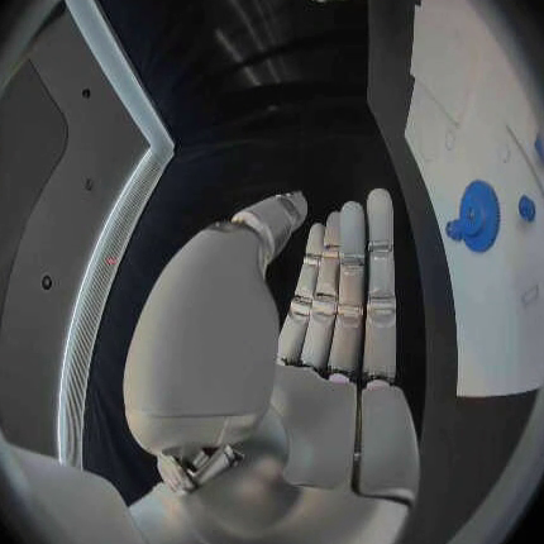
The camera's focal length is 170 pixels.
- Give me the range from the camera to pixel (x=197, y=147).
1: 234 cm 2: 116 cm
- 2
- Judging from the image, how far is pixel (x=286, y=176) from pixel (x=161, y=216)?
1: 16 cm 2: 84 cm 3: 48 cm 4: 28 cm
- 2
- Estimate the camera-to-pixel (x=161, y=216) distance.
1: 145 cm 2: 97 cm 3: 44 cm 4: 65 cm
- 2
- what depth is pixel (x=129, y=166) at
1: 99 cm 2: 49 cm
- 1
